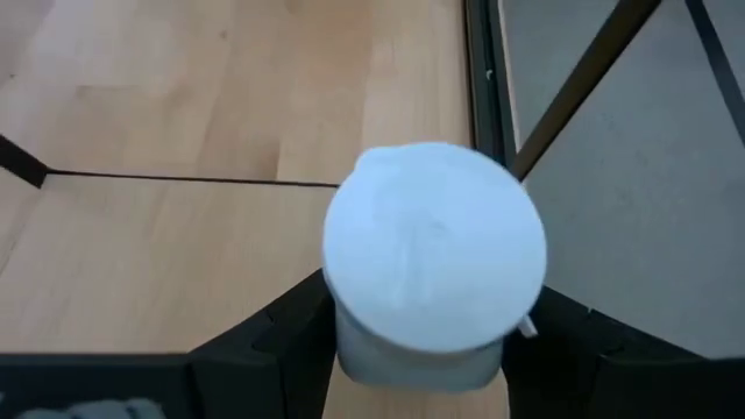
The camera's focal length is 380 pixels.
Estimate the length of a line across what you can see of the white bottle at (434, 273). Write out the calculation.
Real size ≈ 5.5 cm
Endpoints: (434, 142), (434, 390)
Size in the image = 390 - 142 = 248 px
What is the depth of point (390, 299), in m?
0.069
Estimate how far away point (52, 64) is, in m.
0.251
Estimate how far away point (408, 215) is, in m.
0.074
